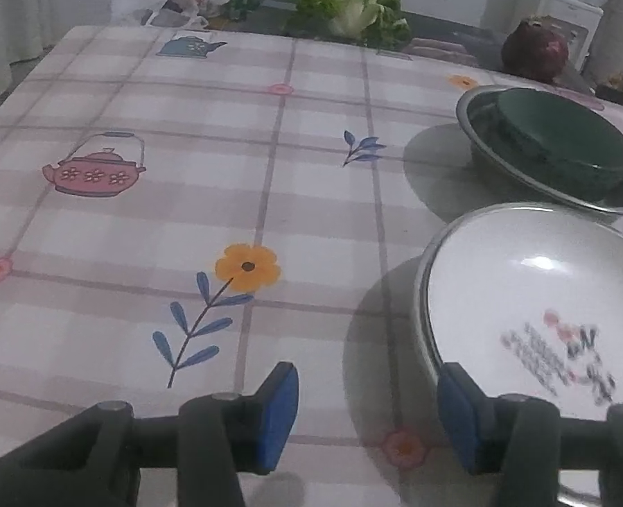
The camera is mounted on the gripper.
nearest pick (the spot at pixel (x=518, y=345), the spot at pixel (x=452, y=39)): the spot at pixel (x=518, y=345)
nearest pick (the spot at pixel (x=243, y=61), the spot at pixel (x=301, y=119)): the spot at pixel (x=301, y=119)
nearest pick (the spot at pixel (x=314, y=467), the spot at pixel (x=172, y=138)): the spot at pixel (x=314, y=467)
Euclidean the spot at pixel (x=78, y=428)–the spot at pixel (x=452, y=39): 824 mm
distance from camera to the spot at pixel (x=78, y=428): 86 mm
